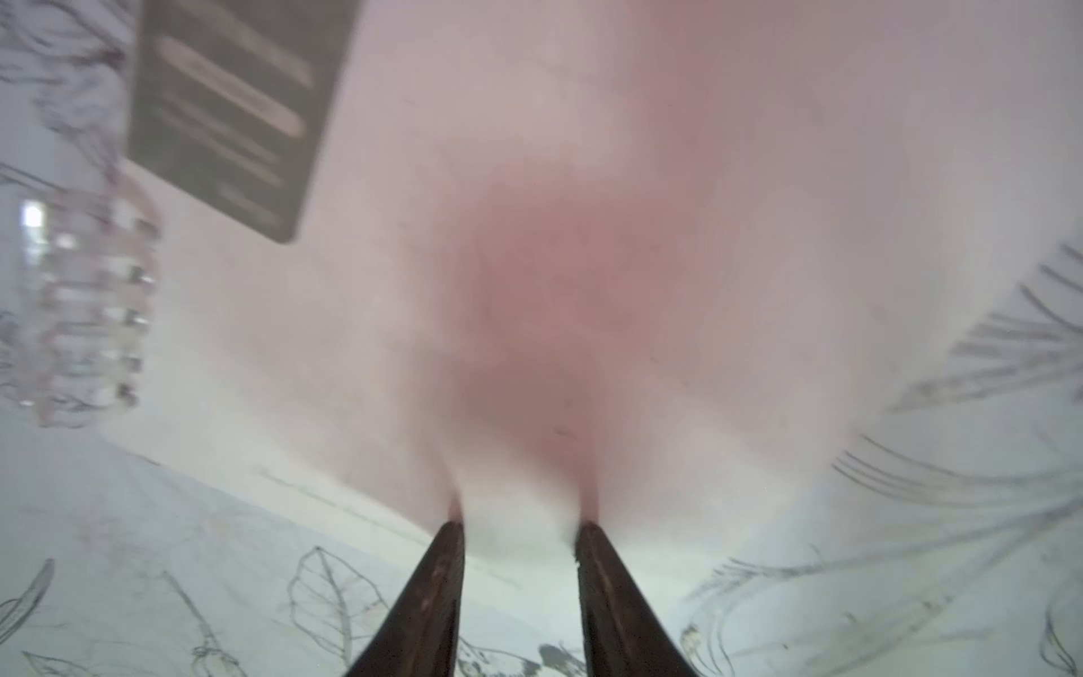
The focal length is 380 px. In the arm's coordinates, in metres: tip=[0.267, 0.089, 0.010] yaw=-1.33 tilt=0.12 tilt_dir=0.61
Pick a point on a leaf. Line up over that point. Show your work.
Leaf: at (336, 602)
Going straight down, the gripper lands at: (524, 546)
Error right in the picture ≈ -0.055 m
Error up in the picture ≈ -0.029 m
Picture right, in the arm's axes = (cos(yaw), sin(yaw)) = (cos(-1.33), sin(-1.33)) = (0.238, -0.971)
Picture up, in the arm's axes = (-sin(yaw), cos(yaw)) = (0.971, 0.238)
Move = error right * picture right + error up * picture up = -0.055 * (0.238, -0.971) + (-0.029) * (0.971, 0.238) = (-0.041, 0.047) m
New position = tip + move = (0.267, 0.089) + (-0.041, 0.047) = (0.226, 0.136) m
Length of the move = sqrt((-0.041)^2 + 0.047^2) = 0.062 m
Lined up already (within 0.02 m)? 0.062 >= 0.02, so no
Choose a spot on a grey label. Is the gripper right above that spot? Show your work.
Grey label: at (238, 66)
Going straight down, the gripper lands at: (524, 546)
Error right in the picture ≈ -0.044 m
Error up in the picture ≈ 0.096 m
Picture right, in the arm's axes = (cos(yaw), sin(yaw)) = (cos(-1.33), sin(-1.33)) = (0.238, -0.971)
Picture up, in the arm's axes = (-sin(yaw), cos(yaw)) = (0.971, 0.238)
Move = error right * picture right + error up * picture up = -0.044 * (0.238, -0.971) + 0.096 * (0.971, 0.238) = (0.083, 0.066) m
New position = tip + move = (0.267, 0.089) + (0.083, 0.066) = (0.350, 0.155) m
Length of the move = sqrt(0.083^2 + 0.066^2) = 0.106 m
Lined up (within 0.02 m)? 0.106 >= 0.02, so no
